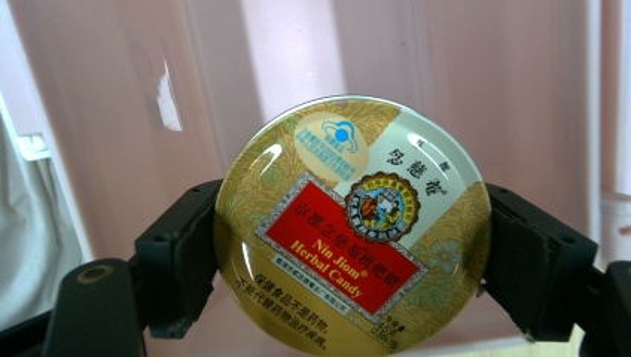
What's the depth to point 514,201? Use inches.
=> About 3.0 inches from the camera.
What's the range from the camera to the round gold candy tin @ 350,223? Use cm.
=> The depth is 6.9 centimeters.
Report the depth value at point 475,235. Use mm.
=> About 70 millimeters.
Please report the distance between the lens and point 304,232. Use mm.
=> I'd say 70 millimeters.
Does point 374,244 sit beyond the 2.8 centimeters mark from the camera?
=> yes
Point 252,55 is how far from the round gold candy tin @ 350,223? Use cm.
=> Roughly 17.0 centimeters in a straight line.
